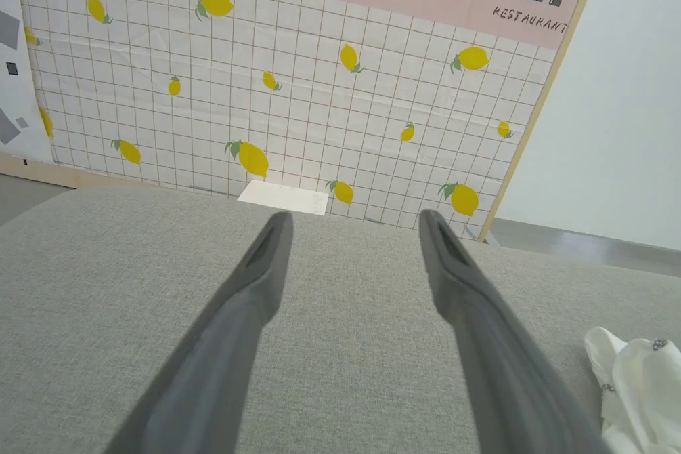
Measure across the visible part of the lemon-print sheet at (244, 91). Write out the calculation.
Actual size ≈ 127.3 cm
Edge pixels: (28, 48), (517, 145)
Size in the image = √((517 - 28)² + (145 - 48)²) = 499 px
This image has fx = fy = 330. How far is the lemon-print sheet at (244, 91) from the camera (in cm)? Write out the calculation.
Depth = focal length · actual size / size in the image = 330 · 127.3 / 499 = 84.2 cm
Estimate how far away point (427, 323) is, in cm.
27.8
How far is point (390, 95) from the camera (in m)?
0.821
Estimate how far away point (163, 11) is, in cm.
75.9
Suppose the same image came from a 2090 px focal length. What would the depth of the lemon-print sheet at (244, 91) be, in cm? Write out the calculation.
Depth = focal length · actual size / size in the image = 2090 · 127.3 / 499 = 533.2 cm
